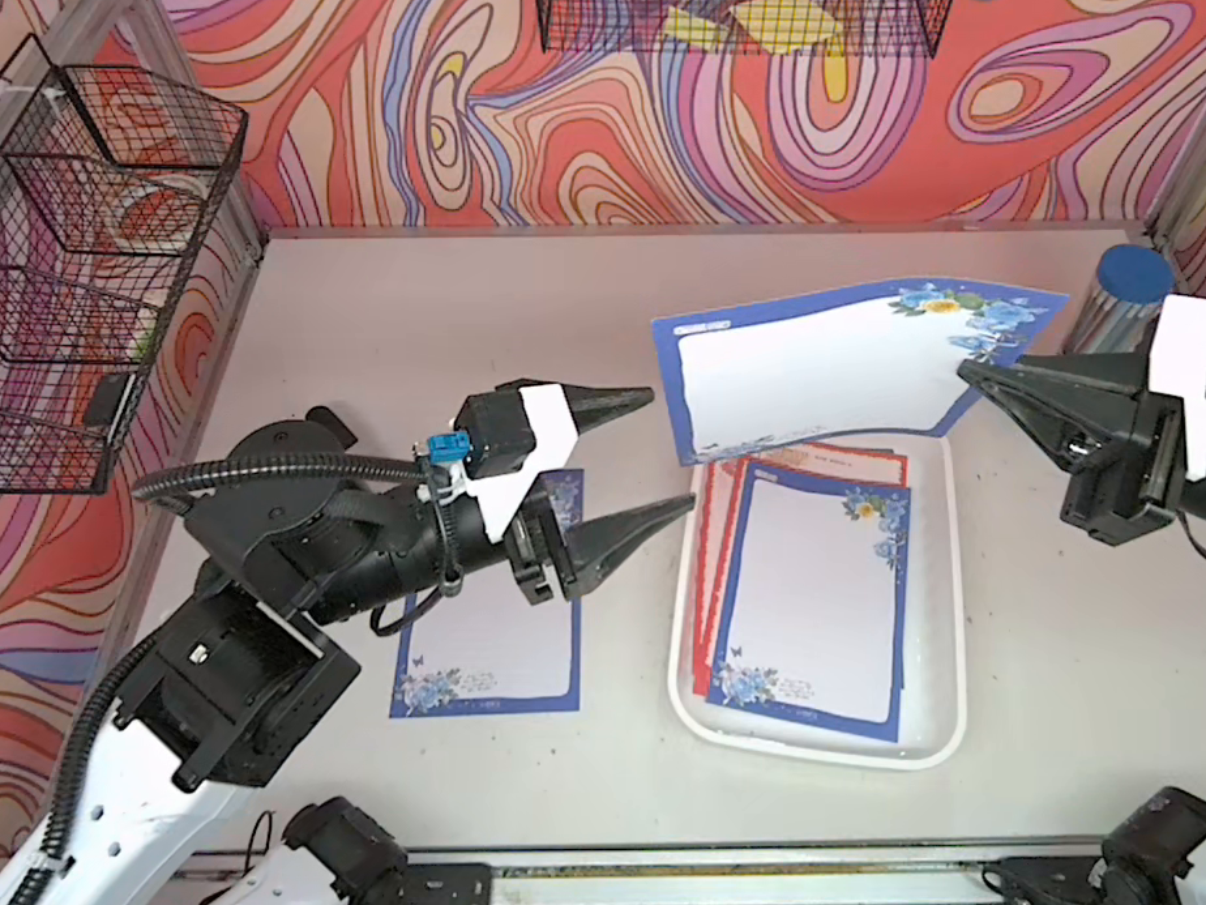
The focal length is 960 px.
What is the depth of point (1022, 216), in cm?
127.5
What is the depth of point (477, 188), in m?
1.22
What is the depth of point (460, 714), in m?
0.85
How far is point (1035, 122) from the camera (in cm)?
116.0
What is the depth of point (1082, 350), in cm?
99.0
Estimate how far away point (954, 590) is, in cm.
85.0
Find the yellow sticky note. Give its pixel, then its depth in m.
(782, 20), 0.926 m
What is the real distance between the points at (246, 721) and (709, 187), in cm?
89.8
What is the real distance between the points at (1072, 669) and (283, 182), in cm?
104.4
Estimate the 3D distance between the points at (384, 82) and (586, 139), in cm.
24.2
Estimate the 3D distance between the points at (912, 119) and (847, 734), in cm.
70.0
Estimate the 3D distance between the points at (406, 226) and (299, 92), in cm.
22.0
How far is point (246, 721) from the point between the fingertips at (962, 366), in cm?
37.7
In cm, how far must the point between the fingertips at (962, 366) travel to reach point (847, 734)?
48.2
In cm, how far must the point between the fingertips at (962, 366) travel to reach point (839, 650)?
48.9
